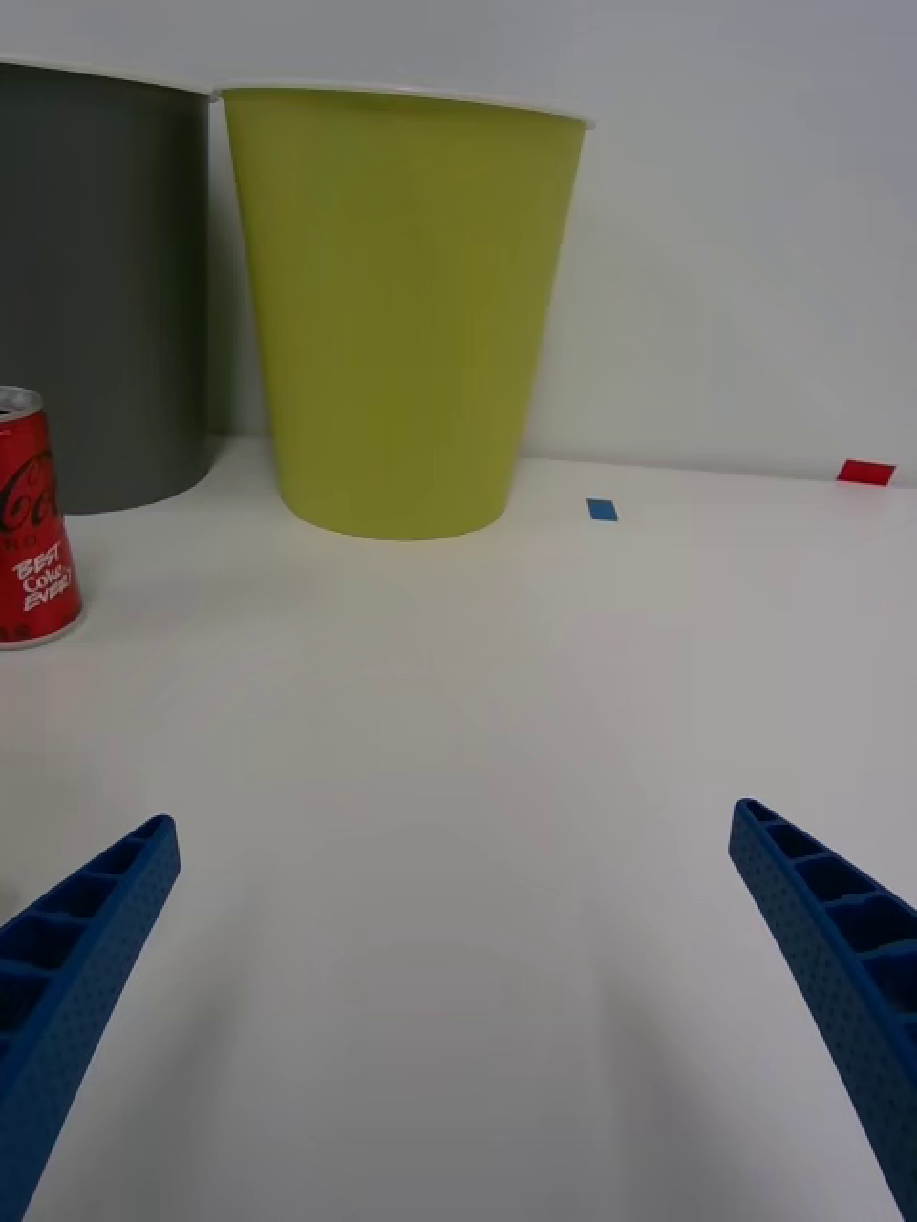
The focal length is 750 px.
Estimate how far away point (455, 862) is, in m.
0.250
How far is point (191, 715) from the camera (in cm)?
30.4
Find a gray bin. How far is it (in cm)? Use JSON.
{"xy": [104, 214], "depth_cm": 37.9}
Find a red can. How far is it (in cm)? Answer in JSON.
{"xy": [39, 592], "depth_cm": 32.4}
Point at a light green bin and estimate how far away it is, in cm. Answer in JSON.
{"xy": [402, 291], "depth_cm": 37.5}
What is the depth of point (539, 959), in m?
0.222
